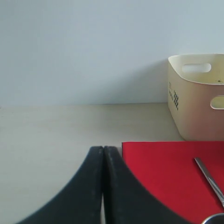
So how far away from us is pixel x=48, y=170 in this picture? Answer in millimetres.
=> 445 millimetres
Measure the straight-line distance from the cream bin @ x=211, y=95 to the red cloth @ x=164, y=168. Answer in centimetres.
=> 16.6 centimetres
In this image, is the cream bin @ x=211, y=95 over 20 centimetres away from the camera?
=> Yes
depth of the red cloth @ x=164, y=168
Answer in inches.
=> 17.0 inches
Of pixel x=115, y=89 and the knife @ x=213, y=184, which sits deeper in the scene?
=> Pixel x=115, y=89
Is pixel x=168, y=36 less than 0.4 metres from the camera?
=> No
